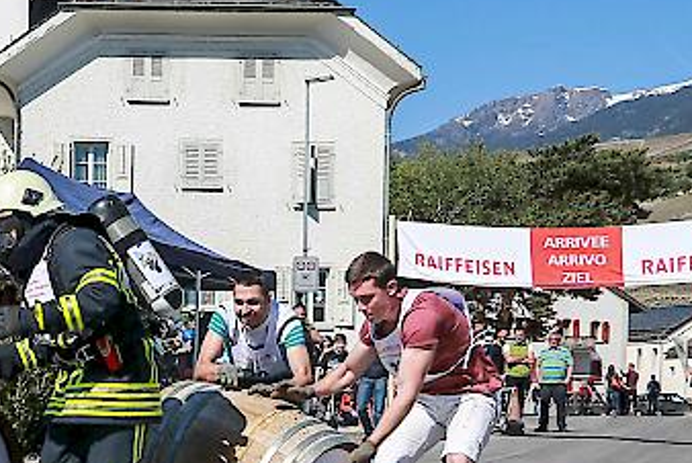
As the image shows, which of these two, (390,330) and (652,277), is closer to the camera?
(390,330)

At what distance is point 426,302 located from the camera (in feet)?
26.5

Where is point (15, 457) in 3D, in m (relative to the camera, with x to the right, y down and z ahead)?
(-1.73, 1.18, 8.00)

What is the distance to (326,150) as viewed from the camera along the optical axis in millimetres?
49046

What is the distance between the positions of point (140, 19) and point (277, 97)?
16.1ft

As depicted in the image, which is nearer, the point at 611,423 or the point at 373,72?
the point at 611,423

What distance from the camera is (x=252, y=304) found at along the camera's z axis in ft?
33.2

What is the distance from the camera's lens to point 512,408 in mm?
27842

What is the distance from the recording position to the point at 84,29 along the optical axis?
48718 millimetres

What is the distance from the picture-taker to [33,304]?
775 centimetres

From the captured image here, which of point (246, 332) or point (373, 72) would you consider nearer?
point (246, 332)

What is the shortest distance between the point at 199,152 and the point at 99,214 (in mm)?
41228

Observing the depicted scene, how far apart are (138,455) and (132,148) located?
41.7 m

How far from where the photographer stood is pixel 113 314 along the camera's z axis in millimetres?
7535

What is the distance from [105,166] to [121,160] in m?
0.63

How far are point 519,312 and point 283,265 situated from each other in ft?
84.0

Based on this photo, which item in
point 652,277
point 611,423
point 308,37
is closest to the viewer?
point 652,277

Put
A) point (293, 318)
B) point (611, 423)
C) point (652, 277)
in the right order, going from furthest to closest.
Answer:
point (611, 423) > point (652, 277) > point (293, 318)

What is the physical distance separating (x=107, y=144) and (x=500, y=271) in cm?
2356

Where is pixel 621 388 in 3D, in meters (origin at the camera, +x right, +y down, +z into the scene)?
(9.39, 5.36, 53.44)

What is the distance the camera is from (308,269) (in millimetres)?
31064

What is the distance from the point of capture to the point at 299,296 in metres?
36.7

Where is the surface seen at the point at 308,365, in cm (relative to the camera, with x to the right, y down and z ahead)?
(-24, 85, 979)
